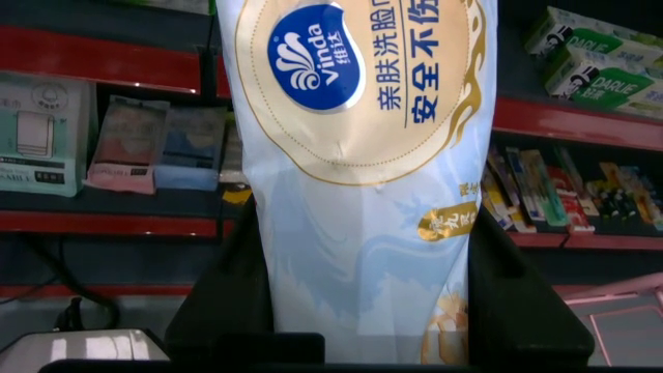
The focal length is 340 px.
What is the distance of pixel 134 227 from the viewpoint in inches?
26.54

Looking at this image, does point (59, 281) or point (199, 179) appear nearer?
point (199, 179)

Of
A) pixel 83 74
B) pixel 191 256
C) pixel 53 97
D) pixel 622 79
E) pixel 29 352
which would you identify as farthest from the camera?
pixel 191 256

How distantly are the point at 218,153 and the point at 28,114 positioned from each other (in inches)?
12.59

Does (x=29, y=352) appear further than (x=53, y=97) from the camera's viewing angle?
Yes

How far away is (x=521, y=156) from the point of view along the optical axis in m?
0.94

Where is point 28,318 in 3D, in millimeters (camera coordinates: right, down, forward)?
(-824, 350, 941)

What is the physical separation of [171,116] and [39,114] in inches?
8.40

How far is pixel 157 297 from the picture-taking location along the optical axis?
1.04 m

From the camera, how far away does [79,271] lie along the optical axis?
0.96 m

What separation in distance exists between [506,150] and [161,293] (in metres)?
1.08

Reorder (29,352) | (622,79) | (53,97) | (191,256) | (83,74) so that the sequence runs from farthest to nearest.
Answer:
(191,256)
(29,352)
(53,97)
(622,79)
(83,74)

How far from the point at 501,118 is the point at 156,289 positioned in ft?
3.30

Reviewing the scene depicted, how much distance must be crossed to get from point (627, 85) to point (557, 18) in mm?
119

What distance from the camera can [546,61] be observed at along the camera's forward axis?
0.46 metres

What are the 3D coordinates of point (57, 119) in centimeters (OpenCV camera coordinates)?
(-48.2, -12.7, 60.3)

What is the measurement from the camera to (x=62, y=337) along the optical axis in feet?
2.60

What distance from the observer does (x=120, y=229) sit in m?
0.67

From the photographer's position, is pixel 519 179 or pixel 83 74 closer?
pixel 83 74

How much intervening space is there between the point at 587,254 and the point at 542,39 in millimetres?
1185

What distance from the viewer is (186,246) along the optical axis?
41.07 inches

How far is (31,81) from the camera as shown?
0.58 meters

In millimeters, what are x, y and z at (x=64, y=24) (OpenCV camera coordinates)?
(-237, -150, 305)
